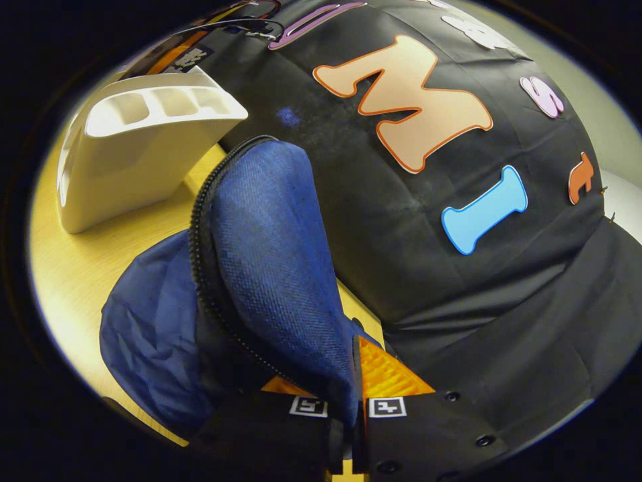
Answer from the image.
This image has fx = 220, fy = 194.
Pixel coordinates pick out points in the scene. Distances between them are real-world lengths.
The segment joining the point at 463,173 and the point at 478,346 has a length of 66 cm.
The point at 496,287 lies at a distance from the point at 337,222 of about 54 cm.
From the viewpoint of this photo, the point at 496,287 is 48 cm away.
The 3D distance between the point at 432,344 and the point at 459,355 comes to 13 cm.
